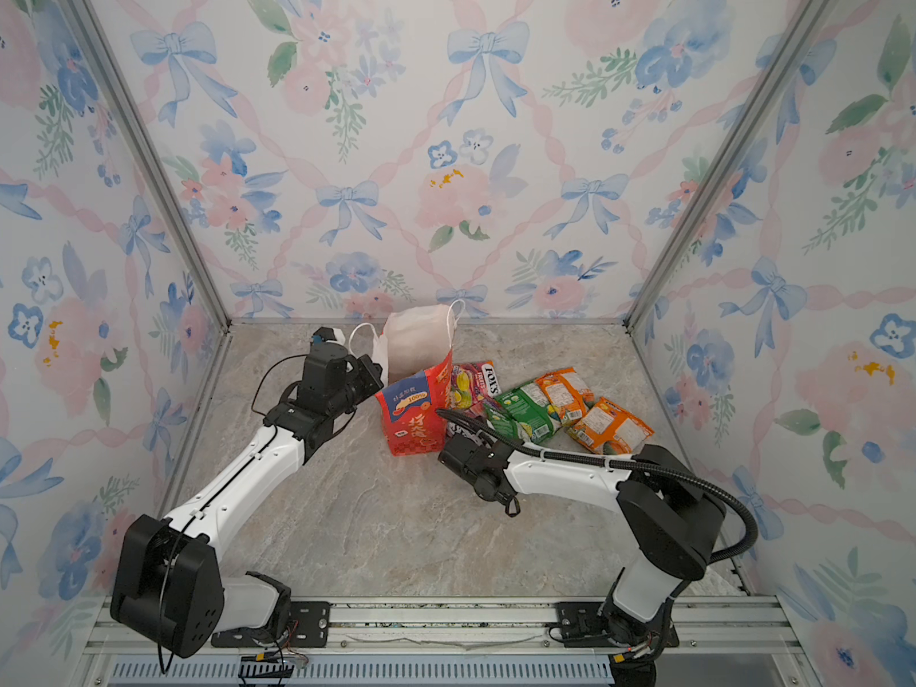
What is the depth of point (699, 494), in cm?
48.9
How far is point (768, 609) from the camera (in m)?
0.792
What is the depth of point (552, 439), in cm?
98.9
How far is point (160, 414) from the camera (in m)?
0.963
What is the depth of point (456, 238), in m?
1.064
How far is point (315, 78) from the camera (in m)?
0.802
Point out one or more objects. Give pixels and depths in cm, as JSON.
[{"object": "green snack bag small", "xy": [528, 404], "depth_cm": 102.2}, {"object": "aluminium mounting rail", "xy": [374, 643], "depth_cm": 74.1}, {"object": "pink yellow Fox's candy bag", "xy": [473, 384], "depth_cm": 106.3}]
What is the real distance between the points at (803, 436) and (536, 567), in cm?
51.1
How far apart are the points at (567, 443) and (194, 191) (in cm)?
102.5
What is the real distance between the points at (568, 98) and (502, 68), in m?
0.147
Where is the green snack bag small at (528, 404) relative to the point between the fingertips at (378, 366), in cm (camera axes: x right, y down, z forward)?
34.7, 9.1, 19.2
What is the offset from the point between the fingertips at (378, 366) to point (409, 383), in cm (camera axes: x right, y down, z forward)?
5.8, 3.1, -4.4
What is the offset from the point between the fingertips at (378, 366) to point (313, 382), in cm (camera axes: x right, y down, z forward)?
-8.2, 2.2, -21.3
